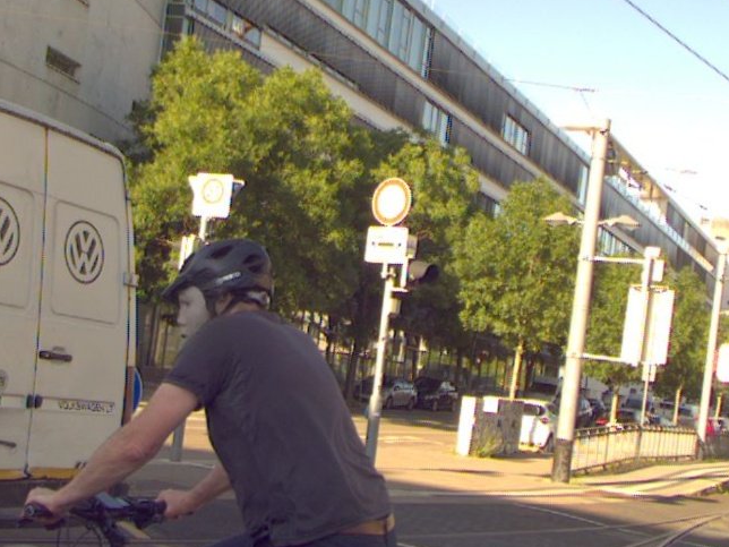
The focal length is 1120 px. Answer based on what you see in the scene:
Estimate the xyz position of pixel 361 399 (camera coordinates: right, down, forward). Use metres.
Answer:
(-0.01, 0.27, 2.50)

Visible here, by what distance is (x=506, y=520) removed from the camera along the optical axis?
13826mm

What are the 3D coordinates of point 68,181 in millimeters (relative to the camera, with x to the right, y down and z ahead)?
(-1543, -460, 5723)

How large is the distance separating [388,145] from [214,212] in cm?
3046

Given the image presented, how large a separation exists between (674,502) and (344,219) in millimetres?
20816

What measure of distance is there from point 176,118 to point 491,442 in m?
12.6

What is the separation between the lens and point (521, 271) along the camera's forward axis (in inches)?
1275

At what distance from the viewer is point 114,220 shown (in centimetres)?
606

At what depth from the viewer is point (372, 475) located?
96.0 inches

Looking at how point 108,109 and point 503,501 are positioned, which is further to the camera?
point 108,109

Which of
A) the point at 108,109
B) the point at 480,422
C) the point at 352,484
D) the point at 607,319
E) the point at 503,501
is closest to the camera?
the point at 352,484

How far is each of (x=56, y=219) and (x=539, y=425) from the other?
28.8 meters

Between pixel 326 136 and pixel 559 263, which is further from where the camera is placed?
pixel 326 136

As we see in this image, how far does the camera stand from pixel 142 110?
3560cm

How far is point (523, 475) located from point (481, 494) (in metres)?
6.52

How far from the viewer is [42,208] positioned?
5.52 m

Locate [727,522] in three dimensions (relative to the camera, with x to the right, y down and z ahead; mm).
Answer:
(5829, 3911, 18688)

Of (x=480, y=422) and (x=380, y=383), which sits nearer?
(x=380, y=383)

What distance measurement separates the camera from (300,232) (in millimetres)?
34013

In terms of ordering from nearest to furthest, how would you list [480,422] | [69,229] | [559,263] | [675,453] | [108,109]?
[69,229] → [480,422] → [559,263] → [675,453] → [108,109]

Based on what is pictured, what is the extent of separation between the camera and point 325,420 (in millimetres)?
2475

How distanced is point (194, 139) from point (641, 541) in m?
20.3

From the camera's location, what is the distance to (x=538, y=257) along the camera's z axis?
106ft
